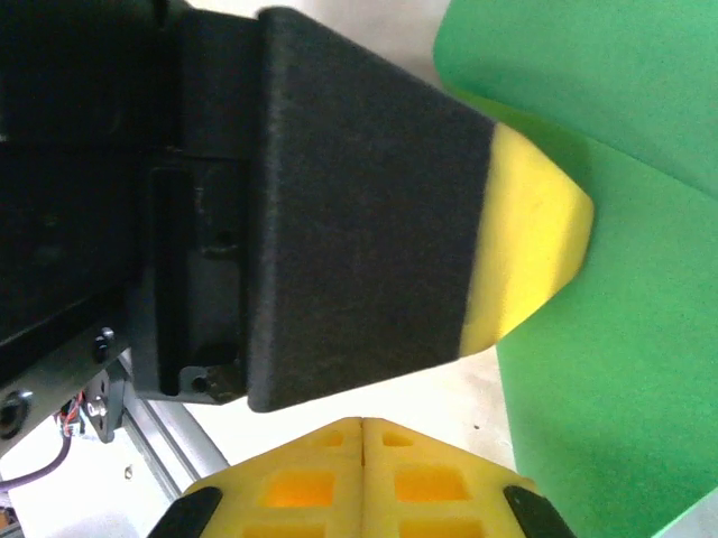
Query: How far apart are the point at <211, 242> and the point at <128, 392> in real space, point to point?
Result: My estimate is 0.266 meters.
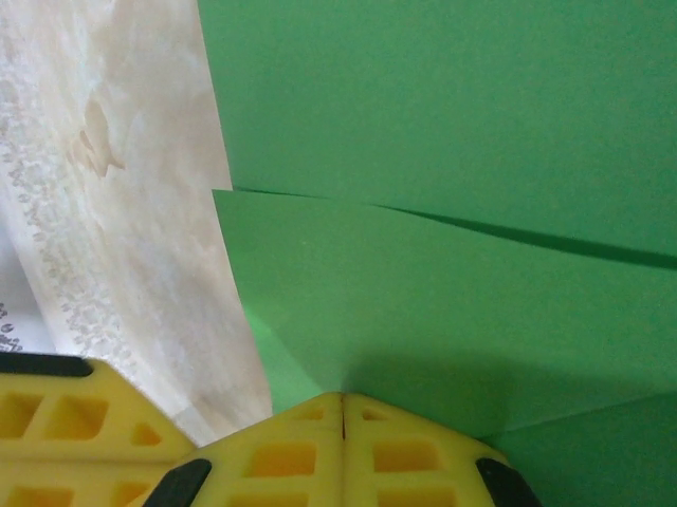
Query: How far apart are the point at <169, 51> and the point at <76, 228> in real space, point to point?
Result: My estimate is 0.183 meters.
